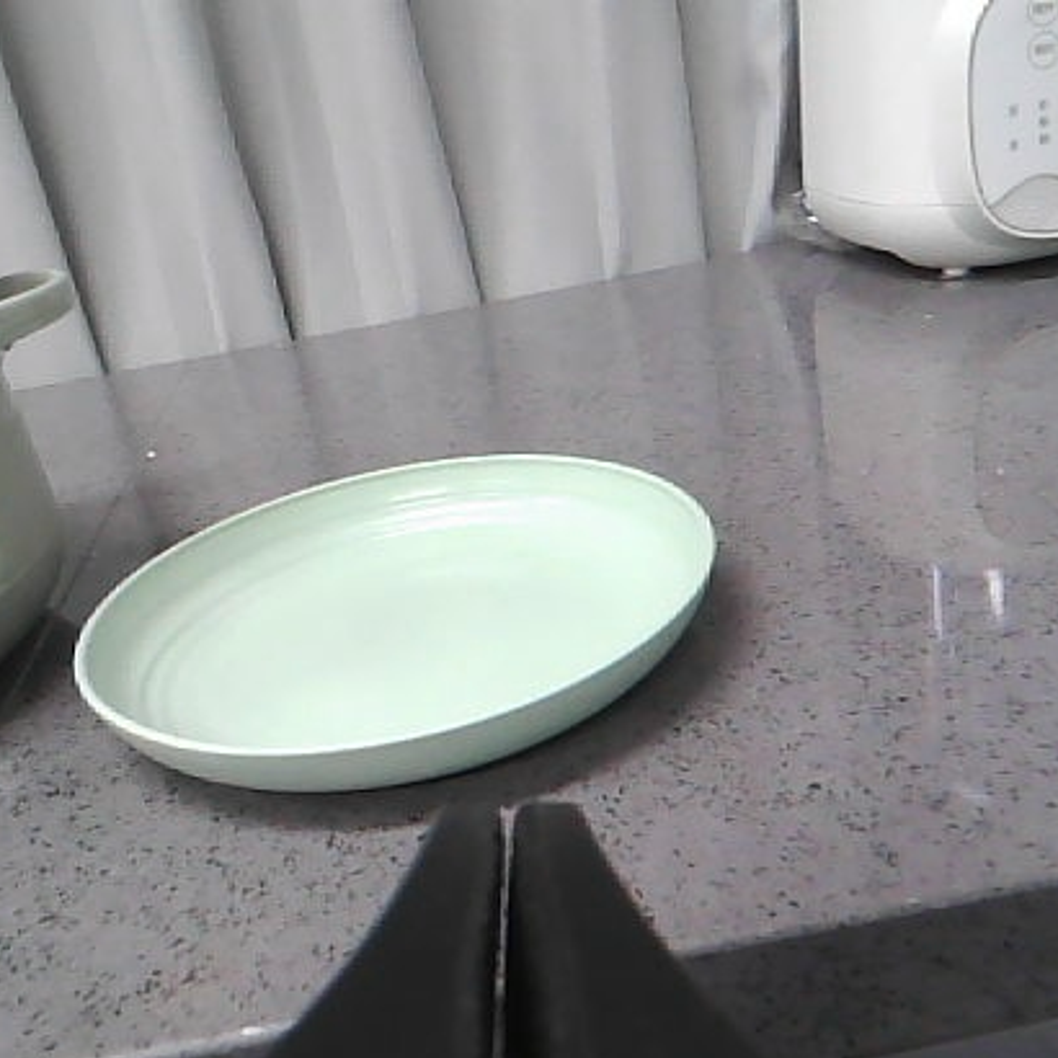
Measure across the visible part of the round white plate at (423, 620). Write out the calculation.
Real span ~ 18.6 cm
Edge pixels: (81, 692), (710, 560)
Apparent span = sqrt((710 - 81)**2 + (692 - 560)**2) = 643 px
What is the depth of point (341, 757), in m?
0.314
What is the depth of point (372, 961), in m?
0.088
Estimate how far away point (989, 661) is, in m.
0.353
